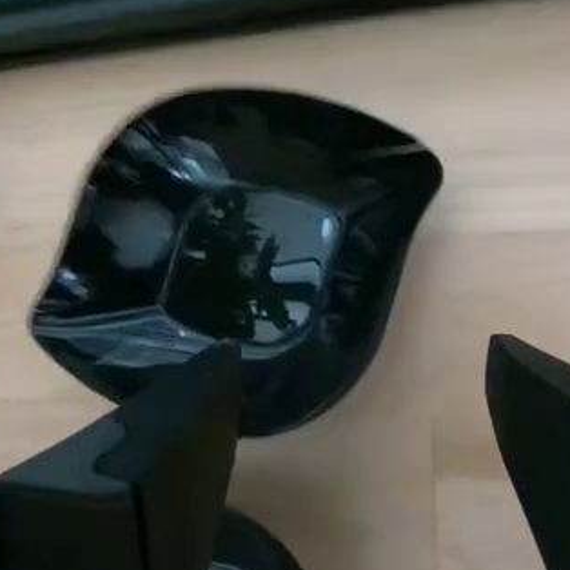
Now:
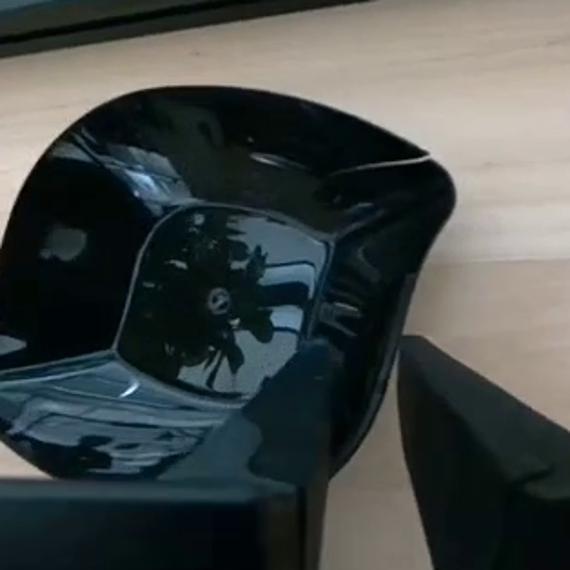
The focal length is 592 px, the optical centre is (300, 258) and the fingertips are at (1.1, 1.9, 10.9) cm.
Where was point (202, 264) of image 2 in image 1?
[235, 235]
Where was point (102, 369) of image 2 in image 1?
[150, 320]
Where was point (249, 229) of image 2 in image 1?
[275, 205]
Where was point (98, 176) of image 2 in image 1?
[157, 162]
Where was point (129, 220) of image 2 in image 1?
[177, 198]
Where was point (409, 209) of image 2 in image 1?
[405, 189]
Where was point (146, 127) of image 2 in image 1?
[196, 119]
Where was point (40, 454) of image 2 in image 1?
[111, 384]
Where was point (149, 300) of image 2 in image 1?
[189, 265]
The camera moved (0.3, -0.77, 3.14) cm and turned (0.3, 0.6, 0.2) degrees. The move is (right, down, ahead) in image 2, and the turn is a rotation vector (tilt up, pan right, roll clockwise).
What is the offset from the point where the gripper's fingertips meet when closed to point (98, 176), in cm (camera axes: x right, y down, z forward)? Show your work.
Same point in image 1: (157, 162)
Lens distortion: small
Corrected for the turn = (157, 162) rotated by (-0.3, -0.6, -0.2) degrees = (150, 165)
Parallax in x = 150 - 98 = 52 px
Pixels from centre = 150 - 300 = -150 px
Depth = (focal length * move right - pixels from centre * move ahead) / parallax = (592 * 0.3 - (-150) * 3.14) / 52 = (177.6 - (-471)) / 52 = 648.6 / 52 = 12.5 cm
Right of the camera = (x - centre x) * depth / focal length = (98 - 300) * 12.5 / 592 = -4.3 cm
Down from the camera = (y - centre y) * depth / focal length = (176 - 258) * 12.5 / 592 = -1.7 cm
From the fingertips = (right, down, depth) - fingertips = (-4.3, -1.7, 12.5) - (1.1, 1.9, 10.9) = (-5.4, -3.6, 1.6) cm
Between the fingers? no
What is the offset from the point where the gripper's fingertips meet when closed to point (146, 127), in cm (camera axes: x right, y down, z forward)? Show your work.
Same point in image 1: (196, 119)
Lens distortion: small
Corrected for the turn = (196, 119) rotated by (-0.3, -0.6, -0.2) degrees = (189, 122)
Parallax in x = 189 - 146 = 43 px
Pixels from centre = 189 - 300 = -111 px
Depth = (focal length * move right - pixels from centre * move ahead) / parallax = (592 * 0.3 - (-111) * 3.14) / 43 = (177.6 - (-348.54)) / 43 = 526.14 / 43 = 12.2 cm
Right of the camera = (x - centre x) * depth / focal length = (146 - 300) * 12.2 / 592 = -3.2 cm
Down from the camera = (y - centre y) * depth / focal length = (127 - 258) * 12.2 / 592 = -2.7 cm
From the fingertips = (right, down, depth) - fingertips = (-3.2, -2.7, 12.2) - (1.1, 1.9, 10.9) = (-4.3, -4.6, 1.3) cm
Between the fingers? no
